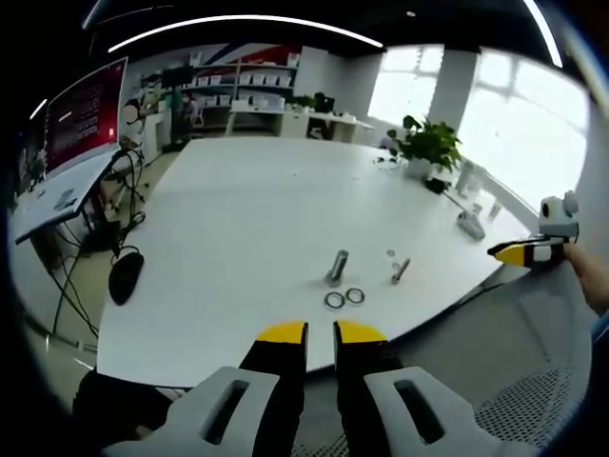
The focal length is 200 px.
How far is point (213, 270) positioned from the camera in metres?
0.317

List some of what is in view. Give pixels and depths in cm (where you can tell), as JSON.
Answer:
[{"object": "smaller bolt", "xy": [401, 270], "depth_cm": 35.9}, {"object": "large threaded stud", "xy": [338, 268], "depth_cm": 32.9}, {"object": "grey mesh chair", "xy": [533, 381]}, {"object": "white table", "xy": [237, 237], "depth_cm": 39.5}, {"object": "tiny washer", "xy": [391, 254], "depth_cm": 44.1}, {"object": "potted plant", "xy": [431, 146], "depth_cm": 84.6}]

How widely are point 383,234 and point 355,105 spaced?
5.142m

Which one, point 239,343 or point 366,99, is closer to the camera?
point 239,343

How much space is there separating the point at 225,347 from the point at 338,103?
6.242 meters

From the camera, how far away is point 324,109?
3499mm

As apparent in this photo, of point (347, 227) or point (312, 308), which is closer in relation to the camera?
point (312, 308)

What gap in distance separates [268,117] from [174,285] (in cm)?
524.1

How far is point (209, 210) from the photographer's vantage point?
0.446 m

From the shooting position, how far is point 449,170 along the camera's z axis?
933 mm

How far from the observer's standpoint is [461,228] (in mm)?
642

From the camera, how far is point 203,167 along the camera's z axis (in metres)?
0.639

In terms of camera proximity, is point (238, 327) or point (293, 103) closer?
point (238, 327)

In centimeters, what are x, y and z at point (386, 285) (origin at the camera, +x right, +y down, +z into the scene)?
(13.4, 10.1, 36.4)

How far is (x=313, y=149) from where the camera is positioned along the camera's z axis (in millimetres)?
1016

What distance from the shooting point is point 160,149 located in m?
2.792

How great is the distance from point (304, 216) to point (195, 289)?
0.996ft

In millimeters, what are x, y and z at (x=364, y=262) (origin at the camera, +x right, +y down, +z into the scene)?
(99, 61, 405)
